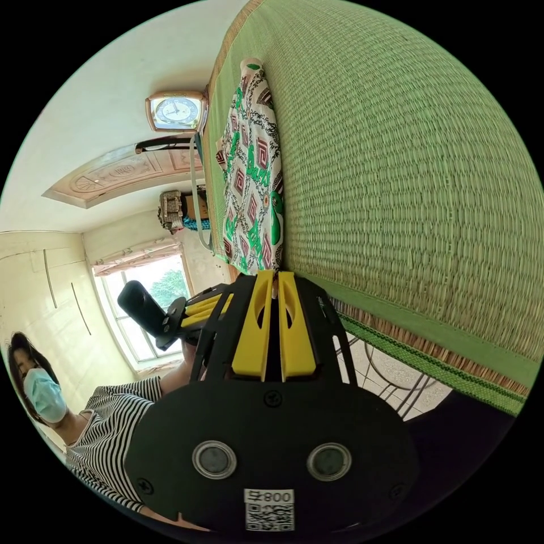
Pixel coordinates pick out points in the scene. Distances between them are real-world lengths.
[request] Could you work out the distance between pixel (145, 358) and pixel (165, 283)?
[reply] 2.28 meters
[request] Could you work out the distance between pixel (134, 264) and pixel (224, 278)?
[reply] 1.83 meters
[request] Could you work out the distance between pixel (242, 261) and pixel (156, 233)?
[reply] 3.03 meters
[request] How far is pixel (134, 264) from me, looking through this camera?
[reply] 2.26 meters
